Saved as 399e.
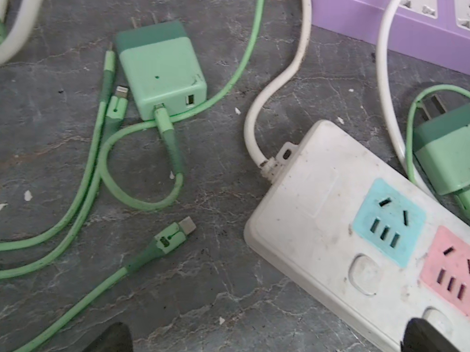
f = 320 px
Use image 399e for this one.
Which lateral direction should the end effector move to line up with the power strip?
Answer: right
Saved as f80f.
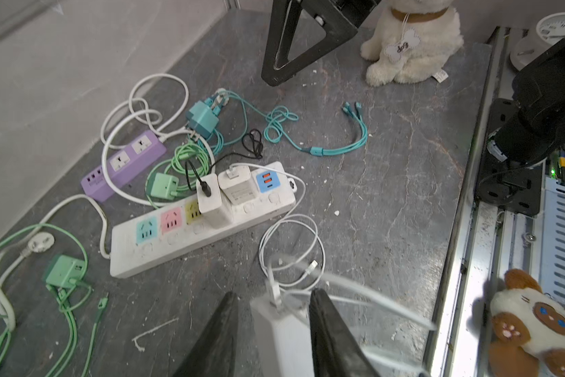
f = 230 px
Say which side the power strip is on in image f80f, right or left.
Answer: left
